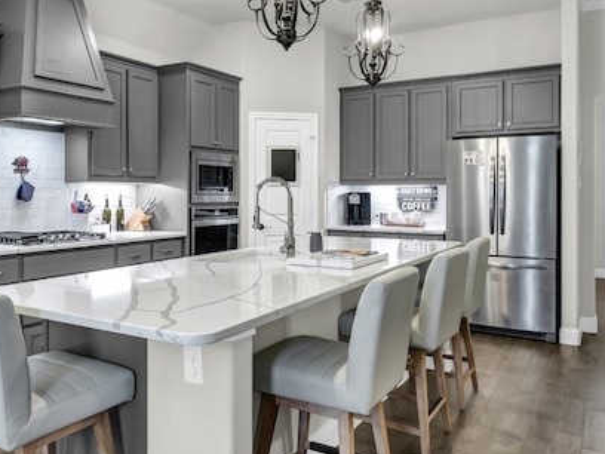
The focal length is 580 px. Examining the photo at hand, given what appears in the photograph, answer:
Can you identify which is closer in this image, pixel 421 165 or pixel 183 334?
pixel 183 334

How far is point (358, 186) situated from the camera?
21.8 feet

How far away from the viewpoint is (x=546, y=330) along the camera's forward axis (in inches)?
207

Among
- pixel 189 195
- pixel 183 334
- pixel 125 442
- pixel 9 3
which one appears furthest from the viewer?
pixel 189 195

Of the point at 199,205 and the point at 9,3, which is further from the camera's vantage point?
the point at 199,205

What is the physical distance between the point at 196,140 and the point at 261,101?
3.25ft

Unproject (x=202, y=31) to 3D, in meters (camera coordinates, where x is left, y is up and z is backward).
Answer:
(1.04, 2.03, -5.90)

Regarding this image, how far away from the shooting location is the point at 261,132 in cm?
593

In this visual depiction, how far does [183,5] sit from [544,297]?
418cm

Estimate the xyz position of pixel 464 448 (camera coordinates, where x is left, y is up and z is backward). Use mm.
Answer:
(-797, -1097, -2998)

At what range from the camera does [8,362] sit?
5.09ft

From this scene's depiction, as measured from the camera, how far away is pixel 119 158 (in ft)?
15.8

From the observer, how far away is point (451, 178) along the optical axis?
5614mm

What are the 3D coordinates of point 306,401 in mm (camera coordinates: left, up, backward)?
(-9, -613, -2073)

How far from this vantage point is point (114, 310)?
1767 millimetres

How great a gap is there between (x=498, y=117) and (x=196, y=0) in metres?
3.05

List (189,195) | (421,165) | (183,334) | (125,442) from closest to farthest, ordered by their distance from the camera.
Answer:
(183,334)
(125,442)
(189,195)
(421,165)

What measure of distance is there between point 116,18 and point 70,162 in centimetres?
135

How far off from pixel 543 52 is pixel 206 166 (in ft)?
11.2

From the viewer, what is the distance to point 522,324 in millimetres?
5328

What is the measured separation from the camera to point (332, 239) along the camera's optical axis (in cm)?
383

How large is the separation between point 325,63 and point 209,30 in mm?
1263
